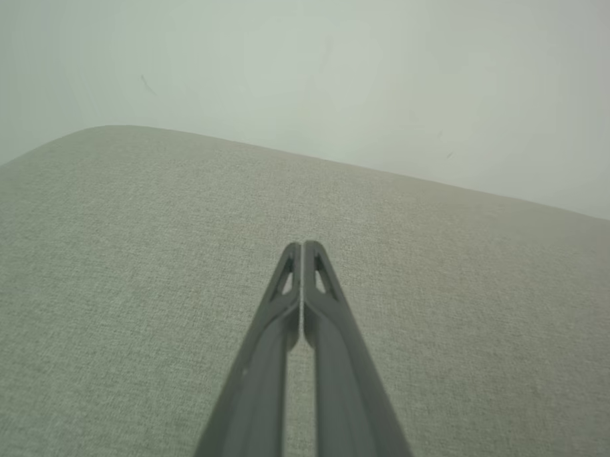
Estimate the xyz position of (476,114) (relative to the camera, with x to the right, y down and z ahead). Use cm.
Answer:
(31.2, -20.8, 59.3)

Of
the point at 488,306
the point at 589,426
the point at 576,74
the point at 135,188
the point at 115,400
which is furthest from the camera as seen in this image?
the point at 576,74

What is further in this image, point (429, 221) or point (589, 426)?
point (429, 221)

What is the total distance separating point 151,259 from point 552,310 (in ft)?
1.06

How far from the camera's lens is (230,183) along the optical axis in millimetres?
345

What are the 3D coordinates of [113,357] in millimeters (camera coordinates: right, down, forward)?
(-109, 74, 176)

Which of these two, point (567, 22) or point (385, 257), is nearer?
point (385, 257)

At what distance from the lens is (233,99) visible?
0.61m

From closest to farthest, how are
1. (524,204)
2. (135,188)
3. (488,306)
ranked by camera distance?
1. (488,306)
2. (135,188)
3. (524,204)

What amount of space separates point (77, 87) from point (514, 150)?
0.85 metres

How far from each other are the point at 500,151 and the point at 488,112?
85 mm

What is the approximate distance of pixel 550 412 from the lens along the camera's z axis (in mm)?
192

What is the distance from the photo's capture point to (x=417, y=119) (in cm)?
60.5

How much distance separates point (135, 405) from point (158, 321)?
0.05 metres

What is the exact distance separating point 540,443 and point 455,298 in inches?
4.14

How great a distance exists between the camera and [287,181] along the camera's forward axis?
1.217 feet

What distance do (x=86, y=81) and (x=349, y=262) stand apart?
652 mm

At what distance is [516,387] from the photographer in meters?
0.20

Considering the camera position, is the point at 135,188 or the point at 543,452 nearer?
the point at 543,452

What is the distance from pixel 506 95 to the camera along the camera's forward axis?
57.3 centimetres

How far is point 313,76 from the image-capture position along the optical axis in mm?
582

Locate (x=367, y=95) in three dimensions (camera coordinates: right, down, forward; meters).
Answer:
(0.113, -0.240, 0.591)

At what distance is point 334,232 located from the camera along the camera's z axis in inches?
11.66
